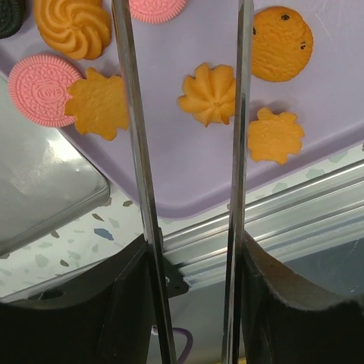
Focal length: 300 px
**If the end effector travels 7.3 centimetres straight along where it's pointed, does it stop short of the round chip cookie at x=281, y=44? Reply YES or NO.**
YES

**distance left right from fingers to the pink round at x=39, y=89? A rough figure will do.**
Left: 10 centimetres

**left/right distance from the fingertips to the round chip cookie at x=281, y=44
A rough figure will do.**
Right: 5 centimetres

